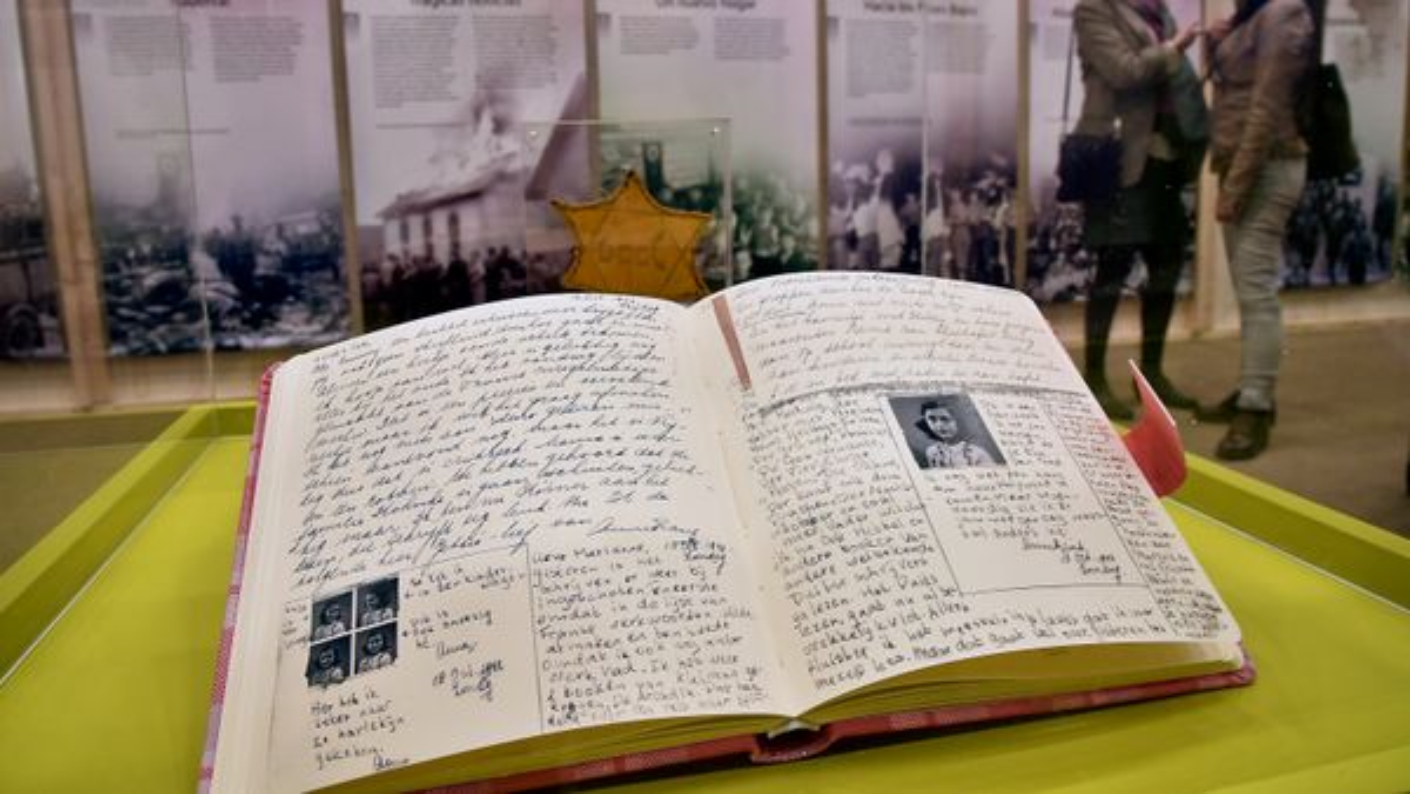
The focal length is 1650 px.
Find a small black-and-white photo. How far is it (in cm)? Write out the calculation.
Pixel: (945, 431)
Endpoints: (889, 400), (1004, 461)
Size in the image = √((1004 − 889)² + (461 − 400)²) = 130 px
True size ≈ 4.6 cm
Distance = focal length × true size ÷ size in the image = 1650 × 4.6 ÷ 130 = 58.4 cm
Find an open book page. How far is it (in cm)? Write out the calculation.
Pixel: (934, 480)
Endpoints: (694, 315), (1225, 640)
Size in the image = √((1225 − 694)² + (640 − 315)²) = 623 px
True size ≈ 21.6 cm
Distance = focal length × true size ÷ size in the image = 1650 × 21.6 ÷ 623 = 57.2 cm
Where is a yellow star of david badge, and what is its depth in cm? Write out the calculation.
Pixel: (635, 245)
Endpoints: (553, 205), (694, 261)
Size in the image = √((694 − 553)² + (261 − 205)²) = 152 px
True size ≈ 8.3 cm
Distance = focal length × true size ÷ size in the image = 1650 × 8.3 ÷ 152 = 90.1 cm
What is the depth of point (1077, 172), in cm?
128.1
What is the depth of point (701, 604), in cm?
53.3
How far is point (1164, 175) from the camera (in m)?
1.188
